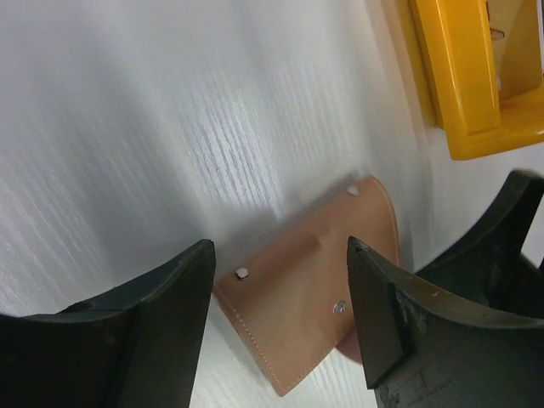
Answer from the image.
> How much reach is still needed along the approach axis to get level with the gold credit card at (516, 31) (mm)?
Estimated 118 mm.
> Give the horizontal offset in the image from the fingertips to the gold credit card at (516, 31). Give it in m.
It's 0.136 m to the right.
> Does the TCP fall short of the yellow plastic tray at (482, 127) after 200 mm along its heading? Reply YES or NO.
NO.
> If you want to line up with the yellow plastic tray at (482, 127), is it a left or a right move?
right
